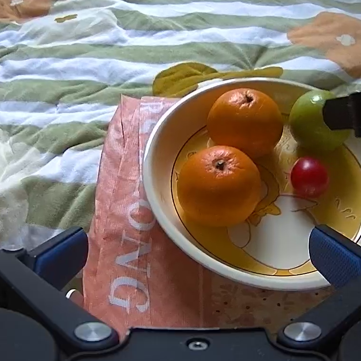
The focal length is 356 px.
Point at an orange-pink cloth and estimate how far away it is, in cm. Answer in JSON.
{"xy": [129, 247], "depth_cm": 23.6}
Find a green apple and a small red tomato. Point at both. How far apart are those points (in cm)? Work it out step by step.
Green apple: pixel (310, 123), depth ≈ 27.1 cm
Small red tomato: pixel (309, 176), depth ≈ 25.5 cm
Difference across the image ≈ 4.1 cm
Depth difference = 27.1 − 25.5 = 1.6 cm
Distance = √(difference across the image² + depth difference²) = √(4.1² + 1.6²) = 4.4 cm
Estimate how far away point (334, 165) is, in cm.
28.6
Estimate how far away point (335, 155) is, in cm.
29.3
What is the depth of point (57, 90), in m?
0.676
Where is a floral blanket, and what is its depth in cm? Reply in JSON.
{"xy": [62, 47], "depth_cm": 77.3}
